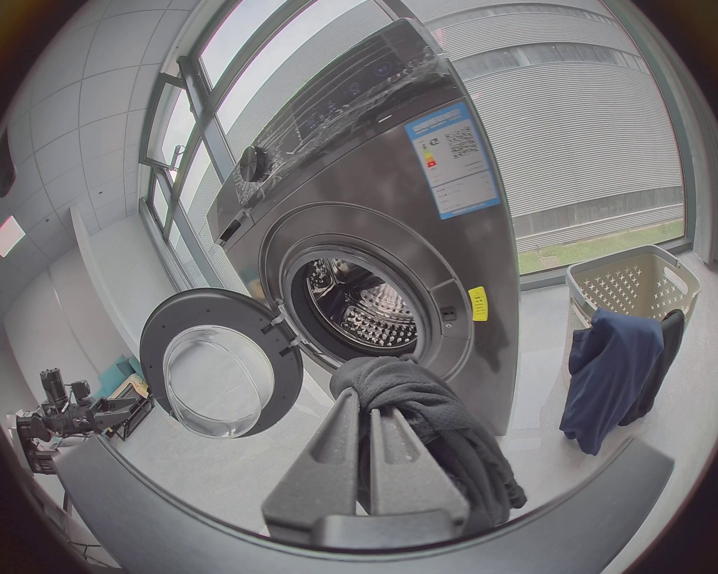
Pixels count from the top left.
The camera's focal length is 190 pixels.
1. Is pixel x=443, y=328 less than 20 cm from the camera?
No.
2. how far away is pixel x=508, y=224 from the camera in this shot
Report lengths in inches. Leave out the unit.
6.8
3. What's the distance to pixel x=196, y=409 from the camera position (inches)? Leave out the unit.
14.8
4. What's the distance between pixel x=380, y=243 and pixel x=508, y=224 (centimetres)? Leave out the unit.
15.9
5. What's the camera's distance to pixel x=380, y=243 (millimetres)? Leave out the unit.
262
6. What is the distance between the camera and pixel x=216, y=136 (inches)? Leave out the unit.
42.2
